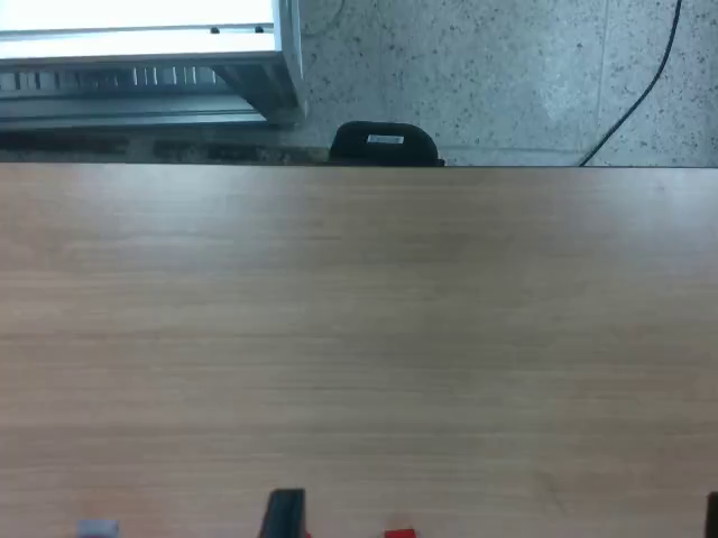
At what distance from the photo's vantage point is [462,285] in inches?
22.01

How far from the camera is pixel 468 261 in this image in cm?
55.6

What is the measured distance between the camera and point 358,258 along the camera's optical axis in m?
0.551

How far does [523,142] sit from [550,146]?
0.050 metres

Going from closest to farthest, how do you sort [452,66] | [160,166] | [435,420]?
[160,166] → [435,420] → [452,66]

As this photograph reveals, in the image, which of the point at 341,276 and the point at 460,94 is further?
the point at 460,94

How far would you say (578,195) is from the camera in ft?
1.815

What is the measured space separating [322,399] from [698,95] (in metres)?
1.041

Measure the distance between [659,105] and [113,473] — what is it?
3.680ft

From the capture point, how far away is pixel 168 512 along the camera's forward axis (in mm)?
575

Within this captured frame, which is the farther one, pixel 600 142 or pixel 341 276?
pixel 600 142

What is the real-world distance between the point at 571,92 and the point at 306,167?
0.859 m

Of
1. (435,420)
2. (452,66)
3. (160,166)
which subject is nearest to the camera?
(160,166)

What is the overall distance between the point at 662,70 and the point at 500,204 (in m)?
0.884

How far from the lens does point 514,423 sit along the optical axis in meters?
0.579

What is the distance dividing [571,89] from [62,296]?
99.6 cm

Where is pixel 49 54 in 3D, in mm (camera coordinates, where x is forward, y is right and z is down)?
(467, -207, -146)

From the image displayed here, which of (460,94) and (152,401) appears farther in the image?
(460,94)

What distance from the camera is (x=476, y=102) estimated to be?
4.037 ft

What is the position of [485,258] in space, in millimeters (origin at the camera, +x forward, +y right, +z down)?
(557, 103, -10)

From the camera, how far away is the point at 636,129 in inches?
49.73

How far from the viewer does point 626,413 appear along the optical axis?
58.3 centimetres

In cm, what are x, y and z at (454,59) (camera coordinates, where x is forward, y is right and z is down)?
(121.8, 17.1, -37.4)
